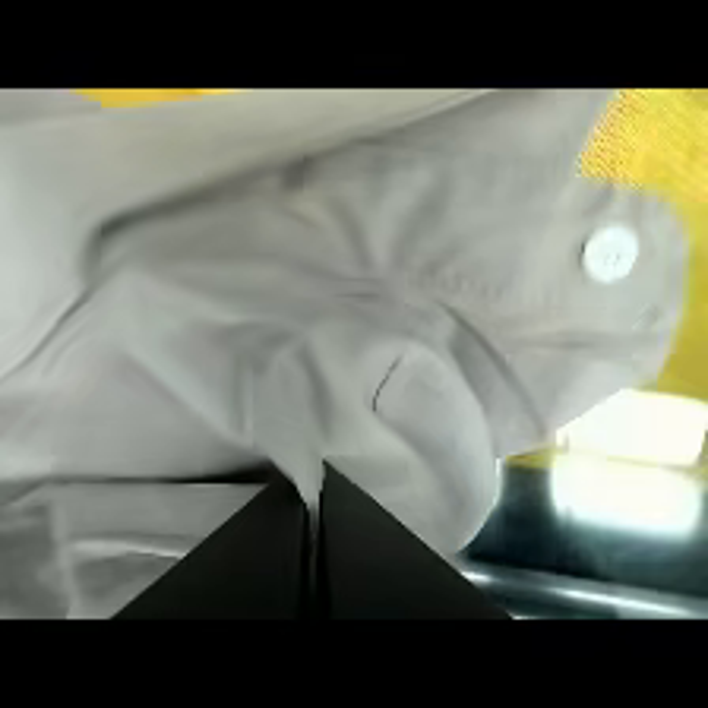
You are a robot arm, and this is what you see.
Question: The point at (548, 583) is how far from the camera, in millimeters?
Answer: 257 millimeters

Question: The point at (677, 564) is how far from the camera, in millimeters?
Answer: 245 millimeters

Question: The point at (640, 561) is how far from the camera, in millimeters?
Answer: 247 millimeters

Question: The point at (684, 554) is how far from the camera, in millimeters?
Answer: 242 millimeters

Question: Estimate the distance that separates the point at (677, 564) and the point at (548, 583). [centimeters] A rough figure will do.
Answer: 4 centimeters

